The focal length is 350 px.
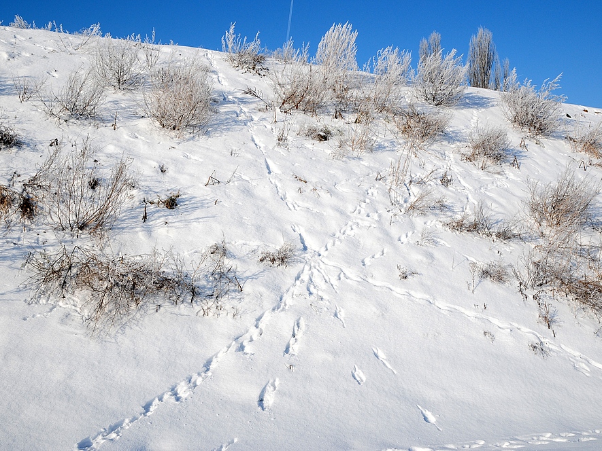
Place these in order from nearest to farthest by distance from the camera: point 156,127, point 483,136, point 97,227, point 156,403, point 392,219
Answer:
point 156,403, point 97,227, point 392,219, point 156,127, point 483,136

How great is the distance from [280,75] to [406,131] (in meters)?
3.06

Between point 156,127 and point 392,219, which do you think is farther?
point 156,127

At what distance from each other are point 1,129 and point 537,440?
576cm

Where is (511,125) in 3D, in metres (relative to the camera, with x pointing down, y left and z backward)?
(-2.10, -4.44, -7.33)

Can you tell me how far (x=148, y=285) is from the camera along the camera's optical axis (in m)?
2.93

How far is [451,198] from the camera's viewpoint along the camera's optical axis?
4.80 meters

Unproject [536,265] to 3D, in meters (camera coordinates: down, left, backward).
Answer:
(0.42, -2.45, -3.61)

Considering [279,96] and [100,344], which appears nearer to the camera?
[100,344]

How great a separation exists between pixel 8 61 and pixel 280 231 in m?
5.63

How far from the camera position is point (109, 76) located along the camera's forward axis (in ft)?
19.5

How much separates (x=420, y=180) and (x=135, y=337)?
4.07m

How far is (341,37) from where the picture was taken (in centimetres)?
709

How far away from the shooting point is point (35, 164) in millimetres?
3875

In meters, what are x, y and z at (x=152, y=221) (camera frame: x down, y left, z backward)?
(-0.04, 1.48, -3.61)

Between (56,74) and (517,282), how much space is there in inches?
286

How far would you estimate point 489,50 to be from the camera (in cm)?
1231

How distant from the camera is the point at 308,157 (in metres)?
5.16

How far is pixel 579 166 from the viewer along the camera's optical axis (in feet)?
20.2

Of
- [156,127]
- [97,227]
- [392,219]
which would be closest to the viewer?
[97,227]

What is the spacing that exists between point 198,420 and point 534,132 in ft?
25.9

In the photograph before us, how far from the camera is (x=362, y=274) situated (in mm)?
3475

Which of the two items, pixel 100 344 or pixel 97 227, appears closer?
pixel 100 344
